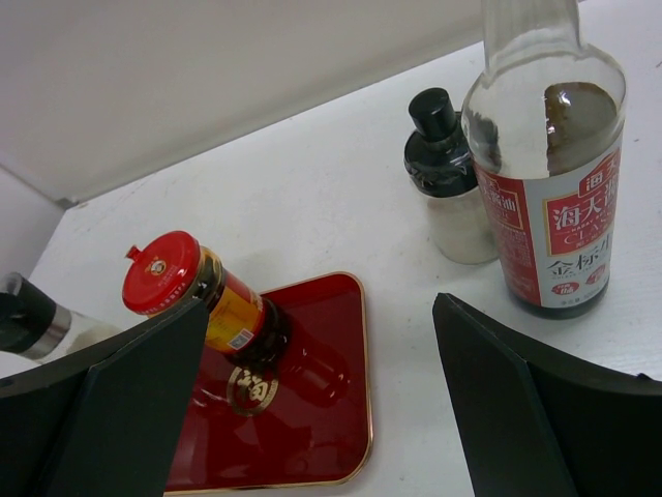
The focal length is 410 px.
**Give the 3D distance separating the spot at (322, 251) and the spot at (645, 156). (Unit: centimeters) Digits only.**
28.5

**How far back from the spot at (645, 156) is the spot at (198, 166) along the optical axis (centimeters)? Digits only.**
31.7

**Estimate the camera's range to the spot at (322, 251). (Unit: centimeters) Digits only.**
41.5

**Less than 10 cm from the camera: is that where the spot at (635, 373) is?**
nope

**Order the spot at (552, 262) and the spot at (400, 278) by distance to the camera: which is closest?**
spot at (552, 262)

